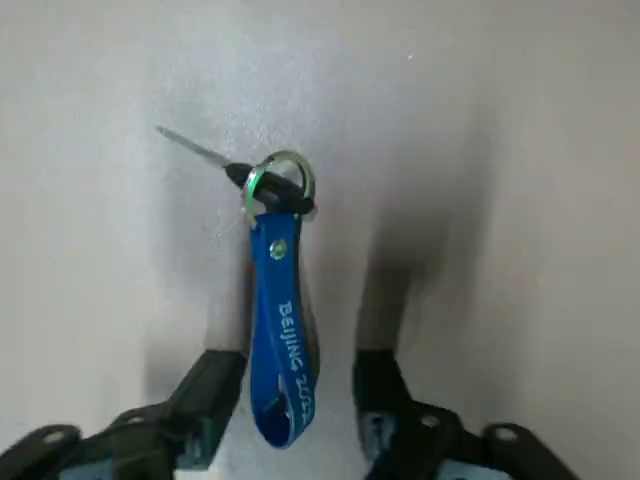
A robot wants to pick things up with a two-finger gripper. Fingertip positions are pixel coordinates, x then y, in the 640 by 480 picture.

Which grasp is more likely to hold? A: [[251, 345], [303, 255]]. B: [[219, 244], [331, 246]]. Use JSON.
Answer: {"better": "B", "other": "too_narrow"}

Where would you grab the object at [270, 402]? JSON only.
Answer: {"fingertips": [[223, 305], [329, 296]]}

